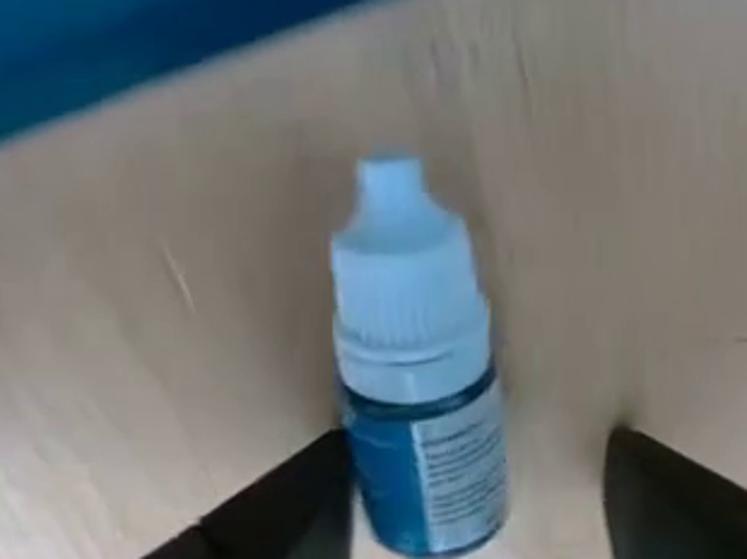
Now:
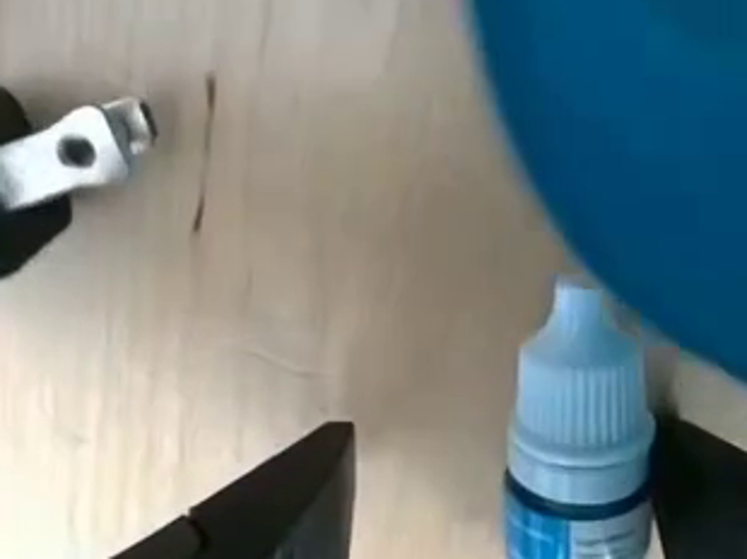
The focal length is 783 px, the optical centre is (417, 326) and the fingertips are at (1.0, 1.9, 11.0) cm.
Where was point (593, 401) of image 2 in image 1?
[424, 289]
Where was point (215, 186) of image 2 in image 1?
out of view
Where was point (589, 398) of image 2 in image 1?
[419, 287]
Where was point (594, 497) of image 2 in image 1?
[437, 392]
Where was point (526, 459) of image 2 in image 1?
[359, 363]
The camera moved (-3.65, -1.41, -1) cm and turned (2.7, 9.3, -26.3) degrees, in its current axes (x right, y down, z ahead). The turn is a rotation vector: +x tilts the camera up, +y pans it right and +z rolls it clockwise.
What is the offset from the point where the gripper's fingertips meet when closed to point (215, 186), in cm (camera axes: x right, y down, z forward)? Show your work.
In image 1: out of view, so can't triangulate
Estimated depth ≈ 9.7 cm
Right of the camera = (x - centre x) · depth / focal length = (215 - 417) · 9.7 / 783 = -2.5 cm
Down from the camera = (y - centre y) · depth / focal length = (186 - 326) · 9.7 / 783 = -1.7 cm
Offset = (right, down, depth) - fingertips = (-2.5, -1.7, 9.7) - (1.0, 1.9, 11.0) = (-3.5, -3.6, -1.3) cm
Would closing now pinch that exact spot? no
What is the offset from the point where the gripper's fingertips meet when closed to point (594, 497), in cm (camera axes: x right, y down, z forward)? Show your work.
In image 1: (437, 392)
Lens distortion: small
With the camera's turn undone = (437, 392) rotated by (-2.7, -9.3, 26.3) degrees = (273, 402)
Disparity in x = 273 - 594 = -321 px
Pixels from centre = 273 - 417 = -144 px
Depth = (focal length · move right - pixels from centre · move ahead) / disparity = (783 · (-3.65) - (-144) · (-1)) / (-321) = (-2857.95 - 144) / (-321) = -3001.95 / (-321) = 9.4 cm
Right of the camera = (x - centre x) · depth / focal length = (594 - 417) · 9.4 / 783 = 2.1 cm
Down from the camera = (y - centre y) · depth / focal length = (497 - 326) · 9.4 / 783 = 2.1 cm
Offset = (right, down, depth) - fingertips = (2.1, 2.1, 9.4) - (1.0, 1.9, 11.0) = (1.1, 0.2, -1.6) cm
Would closing now pinch that exact spot? yes
